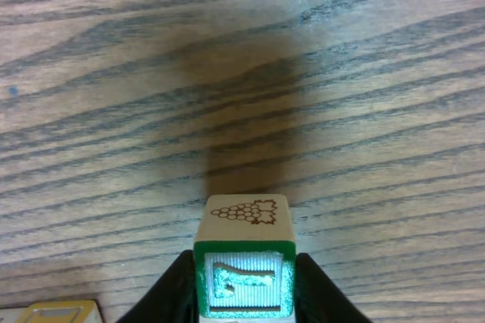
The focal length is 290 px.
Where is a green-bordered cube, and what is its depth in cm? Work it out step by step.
Location: (244, 245)
Edges: (194, 257), (295, 255)
Span in the image = sqrt((295 - 194)^2 + (257 - 255)^2) = 101 px
Actual span ≈ 2.8 cm
Distance = focal length * actual span / span in the image = 290 * 2.8 / 101 = 8.0 cm
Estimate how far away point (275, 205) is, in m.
0.101
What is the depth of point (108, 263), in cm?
12.2
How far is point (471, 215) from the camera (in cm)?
11.4
